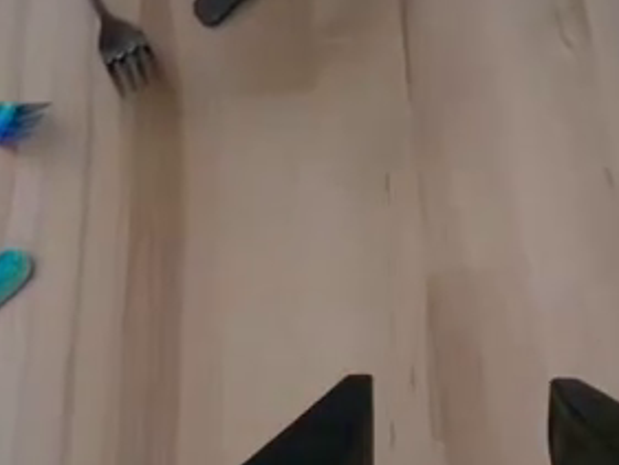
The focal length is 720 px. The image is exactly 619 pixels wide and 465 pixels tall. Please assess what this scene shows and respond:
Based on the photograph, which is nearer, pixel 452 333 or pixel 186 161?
pixel 452 333

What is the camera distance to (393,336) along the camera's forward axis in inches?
12.00

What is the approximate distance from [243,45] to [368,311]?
0.161 m

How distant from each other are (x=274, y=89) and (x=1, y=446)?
0.676 ft

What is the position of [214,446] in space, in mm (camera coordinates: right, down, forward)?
(-39, 90, 302)

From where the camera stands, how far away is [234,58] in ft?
1.252

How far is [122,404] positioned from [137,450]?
0.022 metres

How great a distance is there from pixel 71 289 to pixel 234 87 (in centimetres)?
12.6

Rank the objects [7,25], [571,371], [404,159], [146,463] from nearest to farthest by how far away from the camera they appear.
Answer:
[571,371]
[146,463]
[404,159]
[7,25]

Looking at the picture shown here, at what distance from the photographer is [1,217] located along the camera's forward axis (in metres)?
0.371

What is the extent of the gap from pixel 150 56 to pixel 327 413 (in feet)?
1.089

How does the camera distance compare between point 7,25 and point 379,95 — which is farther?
point 7,25

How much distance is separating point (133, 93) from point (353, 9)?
0.395 ft

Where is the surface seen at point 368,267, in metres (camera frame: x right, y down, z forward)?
(0.027, 0.016, 0.320)

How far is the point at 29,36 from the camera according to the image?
0.416 meters

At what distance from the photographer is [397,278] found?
1.033 ft

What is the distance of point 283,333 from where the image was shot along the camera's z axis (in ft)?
1.037

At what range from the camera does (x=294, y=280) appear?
325 millimetres

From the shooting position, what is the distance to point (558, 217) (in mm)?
310

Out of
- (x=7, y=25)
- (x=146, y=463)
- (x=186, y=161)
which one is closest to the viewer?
(x=146, y=463)

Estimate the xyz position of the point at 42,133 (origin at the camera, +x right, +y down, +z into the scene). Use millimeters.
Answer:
(-132, -49, 387)

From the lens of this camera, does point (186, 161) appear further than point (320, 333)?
Yes

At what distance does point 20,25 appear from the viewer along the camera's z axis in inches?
16.52
